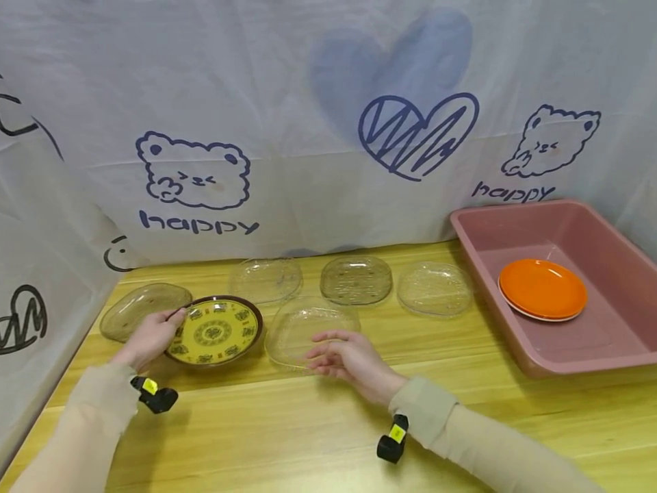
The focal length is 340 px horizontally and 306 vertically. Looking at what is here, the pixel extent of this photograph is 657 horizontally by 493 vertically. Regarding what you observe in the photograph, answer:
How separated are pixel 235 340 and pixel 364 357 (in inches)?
9.51

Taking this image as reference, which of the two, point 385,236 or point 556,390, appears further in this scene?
point 385,236

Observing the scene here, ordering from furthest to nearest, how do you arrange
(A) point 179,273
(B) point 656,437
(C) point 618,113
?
(A) point 179,273 → (C) point 618,113 → (B) point 656,437

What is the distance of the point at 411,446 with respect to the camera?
1.522 ft

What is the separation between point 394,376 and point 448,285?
1.019 ft

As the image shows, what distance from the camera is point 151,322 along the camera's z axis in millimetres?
541

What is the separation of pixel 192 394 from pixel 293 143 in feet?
1.475

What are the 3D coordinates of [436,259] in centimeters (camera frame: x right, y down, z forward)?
(23.4, 3.1, 72.3)

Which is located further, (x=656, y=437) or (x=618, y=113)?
(x=618, y=113)

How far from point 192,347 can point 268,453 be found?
0.204m

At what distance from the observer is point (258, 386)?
1.805ft

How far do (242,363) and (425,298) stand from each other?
1.147ft

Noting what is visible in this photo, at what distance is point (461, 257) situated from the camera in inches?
28.48

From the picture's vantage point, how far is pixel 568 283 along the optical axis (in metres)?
0.587

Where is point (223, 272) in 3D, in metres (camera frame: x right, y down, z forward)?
(-0.221, 0.063, 0.763)

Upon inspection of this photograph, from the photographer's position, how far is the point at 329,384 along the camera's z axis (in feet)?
1.783

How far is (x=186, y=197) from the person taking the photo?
63.3cm

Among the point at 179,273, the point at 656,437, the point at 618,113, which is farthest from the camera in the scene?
the point at 179,273

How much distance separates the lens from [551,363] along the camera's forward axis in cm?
43.3

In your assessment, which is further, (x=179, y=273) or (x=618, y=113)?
(x=179, y=273)

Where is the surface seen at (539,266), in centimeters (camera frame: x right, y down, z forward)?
(40.2, 4.1, 61.3)

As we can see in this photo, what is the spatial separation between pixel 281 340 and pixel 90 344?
338 millimetres

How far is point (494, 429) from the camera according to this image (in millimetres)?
357
